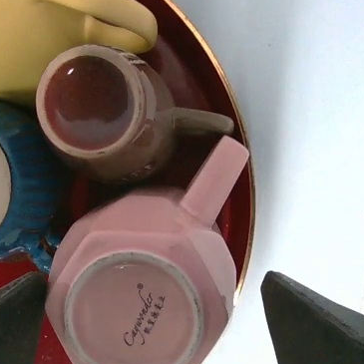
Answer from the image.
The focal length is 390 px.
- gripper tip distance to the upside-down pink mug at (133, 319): 2.4 cm
